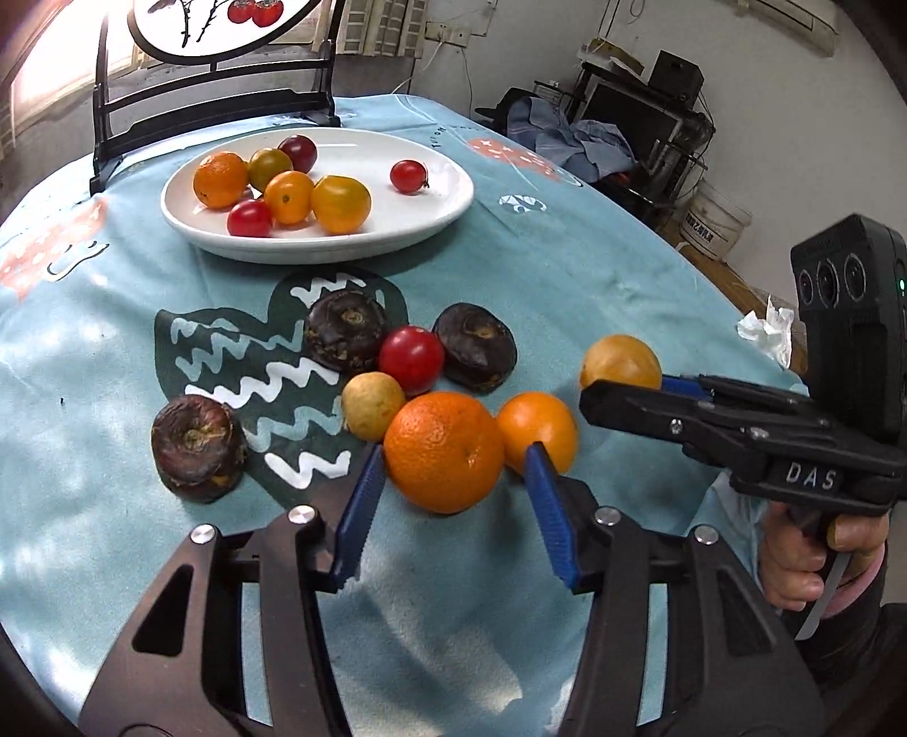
Counting sideways only, which of the red tomato near [411, 356] or the dark brown round fruit near [196, 433] sits farther from the right side of the frame? Format: JSON
=> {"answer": "the dark brown round fruit"}
Suppose a hand passes sideways just in front of the lens, blocking the red tomato near [411, 356] later than the dark brown round fruit near [196, 433]. From which side, left or right, did it enter? Format: JSON
=> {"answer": "left"}
